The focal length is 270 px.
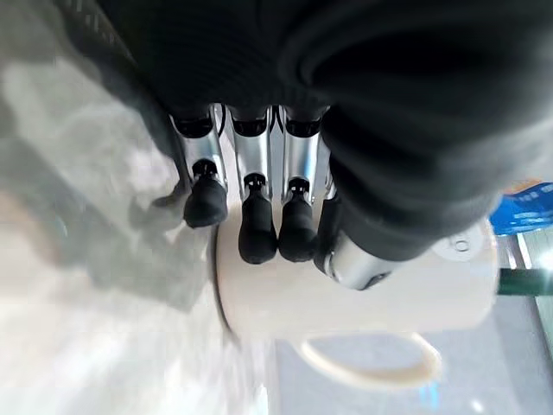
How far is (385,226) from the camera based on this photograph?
0.258ft

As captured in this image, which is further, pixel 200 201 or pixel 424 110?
pixel 200 201

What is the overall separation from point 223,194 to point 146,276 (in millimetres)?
55

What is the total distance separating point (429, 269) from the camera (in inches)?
6.13

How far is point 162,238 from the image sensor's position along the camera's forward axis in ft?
0.341

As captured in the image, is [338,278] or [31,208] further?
[338,278]

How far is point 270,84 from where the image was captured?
0.072 m

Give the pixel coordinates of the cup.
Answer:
[363, 303]

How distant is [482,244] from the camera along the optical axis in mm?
149

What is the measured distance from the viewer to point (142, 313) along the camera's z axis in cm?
8.5

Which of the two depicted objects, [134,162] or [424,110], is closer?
[424,110]

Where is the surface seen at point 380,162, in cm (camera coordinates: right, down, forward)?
(2.3, -1.4, 6.5)

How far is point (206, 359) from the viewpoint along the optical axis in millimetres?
133

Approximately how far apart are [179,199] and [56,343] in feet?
0.255

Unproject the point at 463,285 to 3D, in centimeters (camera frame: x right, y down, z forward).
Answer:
(10.2, 3.6, 15.4)

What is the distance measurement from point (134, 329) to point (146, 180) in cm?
4.9

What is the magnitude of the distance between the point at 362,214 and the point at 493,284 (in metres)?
0.124

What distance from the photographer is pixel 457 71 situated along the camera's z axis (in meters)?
0.041
